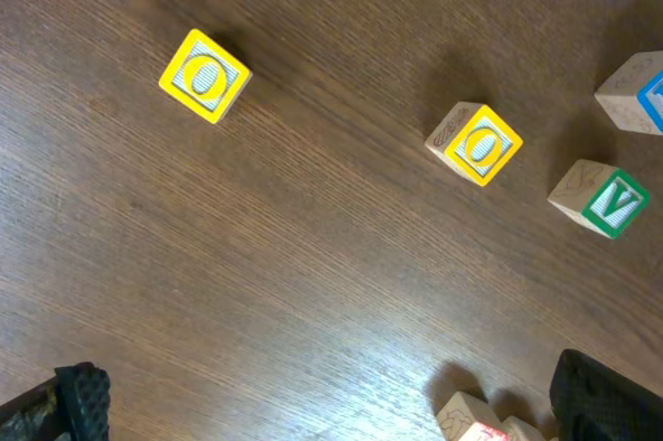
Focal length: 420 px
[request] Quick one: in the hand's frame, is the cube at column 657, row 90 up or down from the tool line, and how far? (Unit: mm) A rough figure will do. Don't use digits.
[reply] Up by forty-five millimetres.
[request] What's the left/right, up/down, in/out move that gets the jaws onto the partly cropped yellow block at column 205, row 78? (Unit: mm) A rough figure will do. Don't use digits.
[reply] Left by fifty millimetres, up by fifty-two millimetres and forward by one hundred thirty millimetres.
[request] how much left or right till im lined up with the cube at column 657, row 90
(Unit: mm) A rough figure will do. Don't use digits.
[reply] Right by one hundred seventy millimetres.
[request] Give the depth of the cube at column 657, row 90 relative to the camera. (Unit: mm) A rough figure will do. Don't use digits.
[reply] Two hundred eight millimetres.
